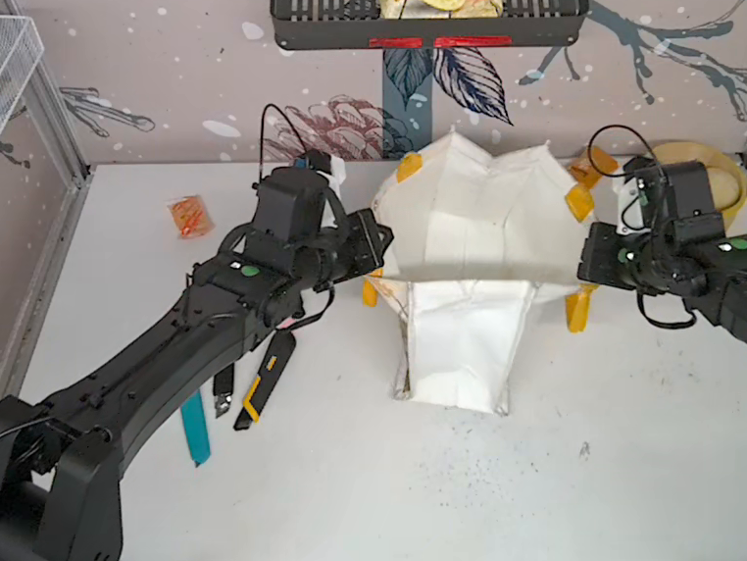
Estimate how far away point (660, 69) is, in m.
1.17
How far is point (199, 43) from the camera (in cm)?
110.5
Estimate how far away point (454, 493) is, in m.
0.87
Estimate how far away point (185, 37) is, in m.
1.10
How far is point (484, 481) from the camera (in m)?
0.88
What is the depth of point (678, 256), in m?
0.65
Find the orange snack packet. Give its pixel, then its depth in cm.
(191, 218), 113.4 cm
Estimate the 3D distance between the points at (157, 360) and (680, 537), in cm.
67.0
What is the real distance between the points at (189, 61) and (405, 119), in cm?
36.8
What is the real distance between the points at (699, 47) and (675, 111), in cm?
12.4
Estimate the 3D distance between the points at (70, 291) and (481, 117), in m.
0.72
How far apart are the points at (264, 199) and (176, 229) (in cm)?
53.3
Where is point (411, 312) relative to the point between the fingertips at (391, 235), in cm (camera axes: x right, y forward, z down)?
2.0, -7.3, 8.2
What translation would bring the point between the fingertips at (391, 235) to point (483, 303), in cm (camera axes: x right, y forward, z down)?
10.2, -6.0, 7.4
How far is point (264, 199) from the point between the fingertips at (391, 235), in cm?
23.6
